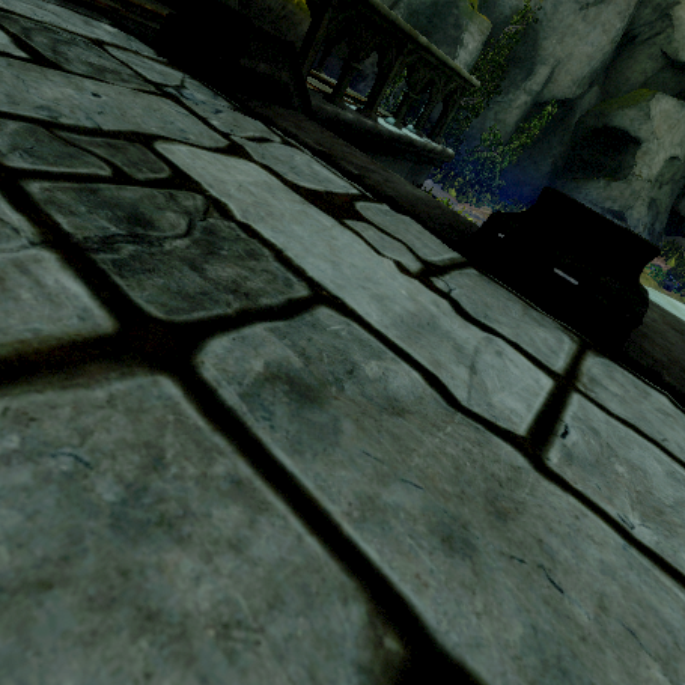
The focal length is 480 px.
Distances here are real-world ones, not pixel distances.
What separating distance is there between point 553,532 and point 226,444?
1.87 ft

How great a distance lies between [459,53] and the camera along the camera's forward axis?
14.2m

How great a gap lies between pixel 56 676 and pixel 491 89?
17639 mm

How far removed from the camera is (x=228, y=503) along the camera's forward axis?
556mm

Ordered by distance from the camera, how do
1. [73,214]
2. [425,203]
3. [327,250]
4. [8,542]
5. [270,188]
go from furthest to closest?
[425,203]
[270,188]
[327,250]
[73,214]
[8,542]

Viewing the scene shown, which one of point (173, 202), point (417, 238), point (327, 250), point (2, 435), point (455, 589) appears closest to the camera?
point (2, 435)

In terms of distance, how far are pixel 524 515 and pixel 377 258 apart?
939 millimetres

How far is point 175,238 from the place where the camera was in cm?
101

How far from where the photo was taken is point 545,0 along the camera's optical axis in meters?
14.6

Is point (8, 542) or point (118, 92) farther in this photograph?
point (118, 92)

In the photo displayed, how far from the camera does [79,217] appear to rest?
887 mm

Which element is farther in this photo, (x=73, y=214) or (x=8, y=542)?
(x=73, y=214)

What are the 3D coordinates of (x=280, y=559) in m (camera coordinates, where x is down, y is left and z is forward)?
(0.24, 0.07, 0.53)

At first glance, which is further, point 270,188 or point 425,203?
point 425,203

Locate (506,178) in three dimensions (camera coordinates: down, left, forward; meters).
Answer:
(-5.53, -5.39, 16.65)

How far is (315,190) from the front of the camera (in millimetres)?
1902

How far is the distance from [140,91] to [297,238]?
44.6 inches

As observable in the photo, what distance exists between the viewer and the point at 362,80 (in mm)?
14799

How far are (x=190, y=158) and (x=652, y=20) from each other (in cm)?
1830

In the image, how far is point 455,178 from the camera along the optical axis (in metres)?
15.3

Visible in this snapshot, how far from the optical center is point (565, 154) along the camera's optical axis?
52.9 feet

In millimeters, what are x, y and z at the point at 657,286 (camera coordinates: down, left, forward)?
(-1644, -8947, 14903)

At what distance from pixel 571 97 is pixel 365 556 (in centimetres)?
1803
